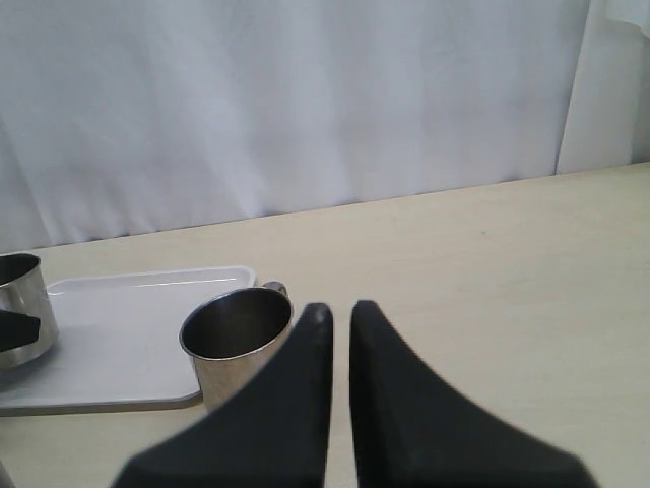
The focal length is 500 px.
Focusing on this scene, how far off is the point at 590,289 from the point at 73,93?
63.2 centimetres

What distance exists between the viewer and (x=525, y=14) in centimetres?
61.7

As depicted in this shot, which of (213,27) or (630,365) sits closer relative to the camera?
(630,365)

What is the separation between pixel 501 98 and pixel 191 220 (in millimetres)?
462

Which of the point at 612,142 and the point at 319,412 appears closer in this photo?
the point at 319,412

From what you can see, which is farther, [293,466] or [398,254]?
[398,254]

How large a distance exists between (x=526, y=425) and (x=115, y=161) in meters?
0.587

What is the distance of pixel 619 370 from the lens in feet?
1.248

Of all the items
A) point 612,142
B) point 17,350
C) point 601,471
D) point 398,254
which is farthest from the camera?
point 612,142

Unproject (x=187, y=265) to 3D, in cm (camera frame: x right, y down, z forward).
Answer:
(-17.0, 5.1, 62.5)

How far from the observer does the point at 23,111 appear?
2.129ft

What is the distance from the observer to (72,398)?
432 mm

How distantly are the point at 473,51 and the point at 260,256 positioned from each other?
372mm

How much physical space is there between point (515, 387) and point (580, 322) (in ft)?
0.334

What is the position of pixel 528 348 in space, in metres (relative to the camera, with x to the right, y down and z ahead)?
(0.168, 0.101, 0.415)

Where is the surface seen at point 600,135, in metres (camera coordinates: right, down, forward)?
(0.381, -0.123, 0.697)

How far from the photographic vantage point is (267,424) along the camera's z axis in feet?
0.214

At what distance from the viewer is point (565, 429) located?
0.341 metres

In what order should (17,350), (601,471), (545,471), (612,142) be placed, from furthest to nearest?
(612,142) → (17,350) → (601,471) → (545,471)

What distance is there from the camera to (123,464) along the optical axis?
0.365m

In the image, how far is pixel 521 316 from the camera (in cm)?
45.1

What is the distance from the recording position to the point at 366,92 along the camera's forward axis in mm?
654

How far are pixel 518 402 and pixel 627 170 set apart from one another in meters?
0.482
